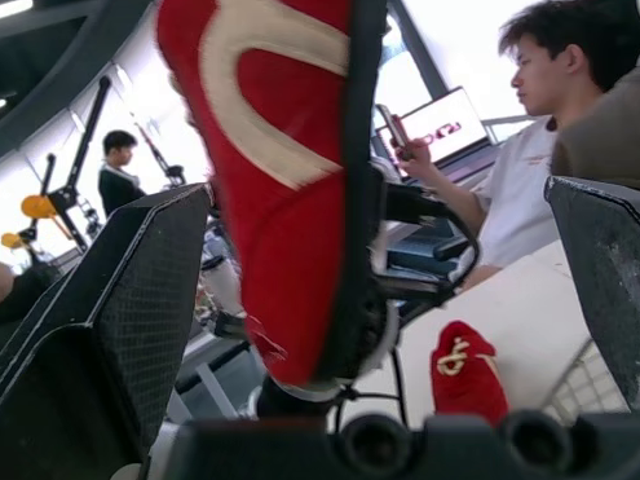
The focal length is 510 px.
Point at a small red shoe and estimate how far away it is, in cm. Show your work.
Pixel: (467, 387)
Endpoints: (432, 373), (497, 373)
Apparent span = 497 - 432 = 65 px
Real span ≈ 6.7 cm
Depth = focal length × real span / apparent span = 510 × 6.7 / 65 = 52.6 cm
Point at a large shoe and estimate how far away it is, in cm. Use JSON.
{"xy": [272, 16], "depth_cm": 10.7}
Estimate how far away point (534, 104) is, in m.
1.11
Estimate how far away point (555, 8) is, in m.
1.06
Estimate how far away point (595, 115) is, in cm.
22.7
